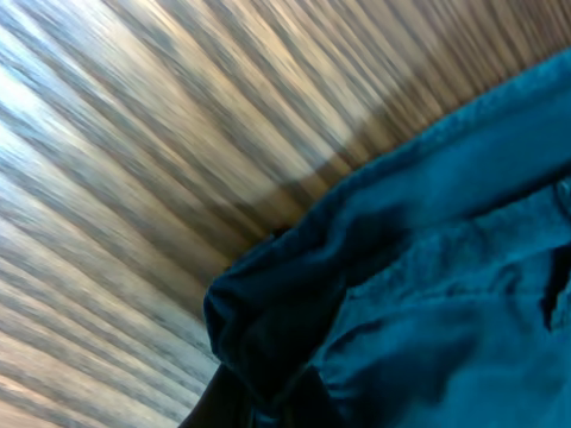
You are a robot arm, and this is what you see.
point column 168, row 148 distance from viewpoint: 7 centimetres
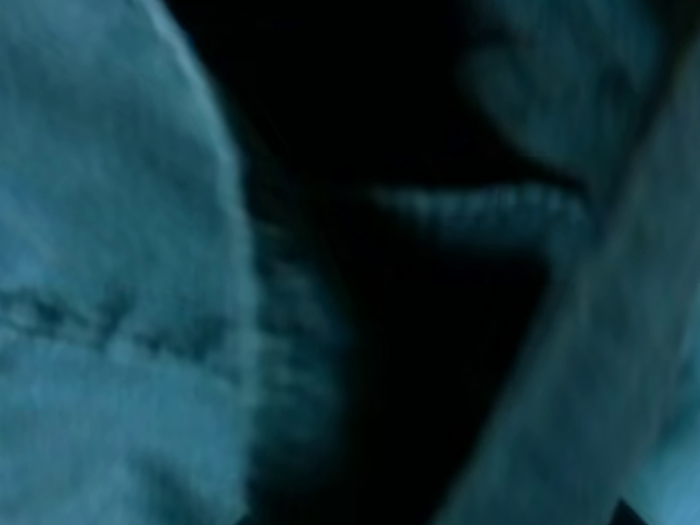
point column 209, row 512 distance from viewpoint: 16 centimetres
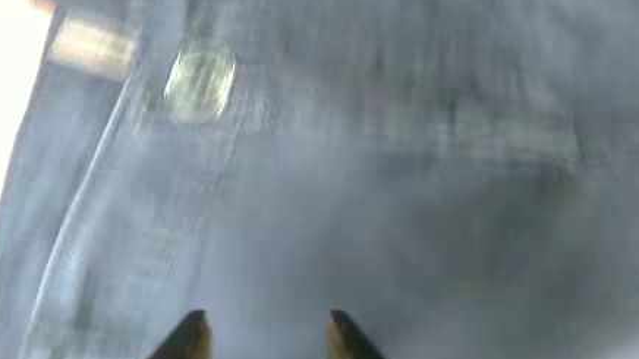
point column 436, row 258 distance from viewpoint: 21 centimetres
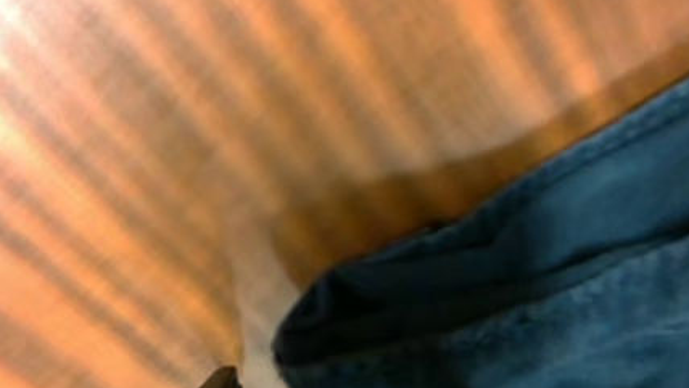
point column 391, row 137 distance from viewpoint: 8 centimetres
